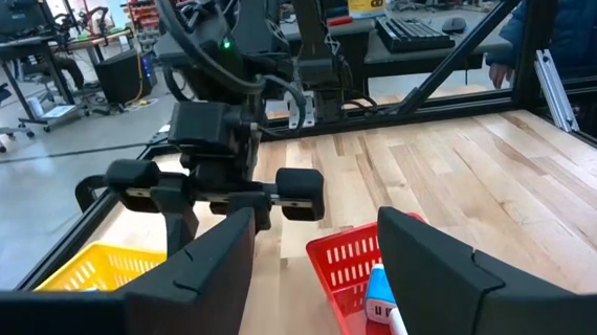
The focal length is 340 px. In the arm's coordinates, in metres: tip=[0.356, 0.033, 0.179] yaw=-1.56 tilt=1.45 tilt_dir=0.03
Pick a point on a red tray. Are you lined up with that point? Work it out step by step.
Red tray: pixel (344, 254)
Going straight down, the gripper lands: below the image
Error right in the image ≈ 0.017 m
Error up in the image ≈ 0.147 m
Image right, in the arm's axes = (cos(yaw), sin(yaw)) = (cos(-1.56), sin(-1.56)) = (0.011, -1.000)
Image up, in the arm's axes = (-sin(yaw), cos(yaw)) = (1.000, 0.011)
Move = error right · image right + error up · image up = 0.017 · (0.011, -1.000) + 0.147 · (1.000, 0.011) = (0.147, -0.015) m
New position = tip + move = (0.356, 0.033) + (0.147, -0.015) = (0.503, 0.018) m
Distance to move = √(0.147² + (-0.015)²) = 0.148 m
Lined up (within 0.02 m)? 0.148 ≥ 0.02, so no
